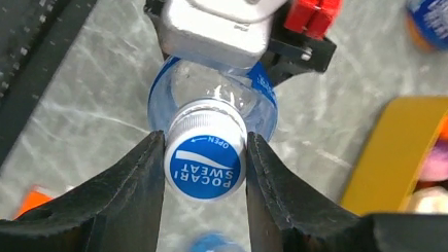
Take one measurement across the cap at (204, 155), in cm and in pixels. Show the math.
Real span ≈ 3.7 cm
Edges: (202, 201), (208, 99)
Apparent span = √((208 - 202)² + (201 - 99)²) = 102 px
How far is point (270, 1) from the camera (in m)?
0.154
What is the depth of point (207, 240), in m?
0.462
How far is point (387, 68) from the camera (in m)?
0.565
